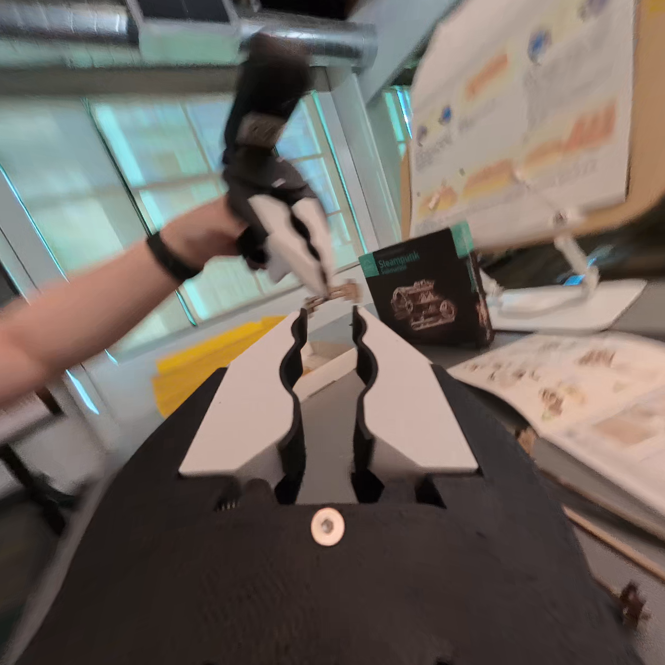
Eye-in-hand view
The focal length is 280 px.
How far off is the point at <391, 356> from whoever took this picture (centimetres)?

about 9.7 cm

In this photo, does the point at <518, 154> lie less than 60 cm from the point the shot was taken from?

yes

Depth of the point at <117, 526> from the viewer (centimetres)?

about 5.4 cm

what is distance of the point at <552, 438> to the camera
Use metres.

about 0.215 m

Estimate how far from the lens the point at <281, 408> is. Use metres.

about 0.078 m

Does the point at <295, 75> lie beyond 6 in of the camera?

yes

